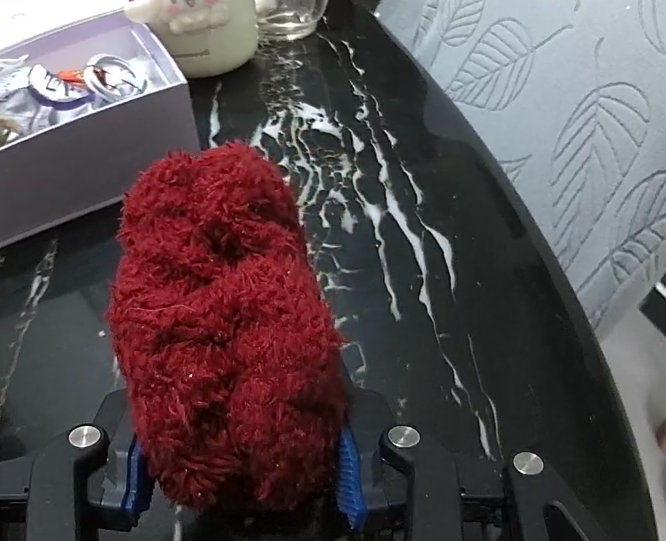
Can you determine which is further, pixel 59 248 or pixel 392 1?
pixel 392 1

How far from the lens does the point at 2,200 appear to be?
173 millimetres

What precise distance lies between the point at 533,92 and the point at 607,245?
15.2cm

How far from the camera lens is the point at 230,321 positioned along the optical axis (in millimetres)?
79

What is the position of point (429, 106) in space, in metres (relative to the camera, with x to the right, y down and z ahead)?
(0.075, -0.119, 0.296)

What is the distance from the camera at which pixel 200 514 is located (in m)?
0.123

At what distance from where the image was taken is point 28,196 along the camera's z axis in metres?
0.182

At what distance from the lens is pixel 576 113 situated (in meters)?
0.295

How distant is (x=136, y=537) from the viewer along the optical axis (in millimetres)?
114

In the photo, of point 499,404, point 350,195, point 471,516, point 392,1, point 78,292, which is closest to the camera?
point 471,516

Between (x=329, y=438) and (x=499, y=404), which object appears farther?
(x=499, y=404)

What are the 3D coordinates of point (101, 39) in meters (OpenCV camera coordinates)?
(-0.208, -0.218, 0.313)

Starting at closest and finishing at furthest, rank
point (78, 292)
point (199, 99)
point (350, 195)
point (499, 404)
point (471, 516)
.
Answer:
1. point (471, 516)
2. point (499, 404)
3. point (78, 292)
4. point (350, 195)
5. point (199, 99)

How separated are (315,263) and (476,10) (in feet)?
1.213

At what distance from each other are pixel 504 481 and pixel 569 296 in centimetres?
14.6

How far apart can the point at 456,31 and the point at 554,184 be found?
0.719ft

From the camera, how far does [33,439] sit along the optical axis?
0.129 m

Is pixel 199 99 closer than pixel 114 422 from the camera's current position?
No

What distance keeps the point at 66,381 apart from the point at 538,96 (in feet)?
1.311

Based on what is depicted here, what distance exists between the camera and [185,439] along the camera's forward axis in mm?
69

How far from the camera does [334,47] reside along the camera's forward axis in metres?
0.362

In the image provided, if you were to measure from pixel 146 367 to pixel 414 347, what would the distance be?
12.0 centimetres

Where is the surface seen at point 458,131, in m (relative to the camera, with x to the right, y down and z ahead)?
(0.090, -0.093, 0.276)
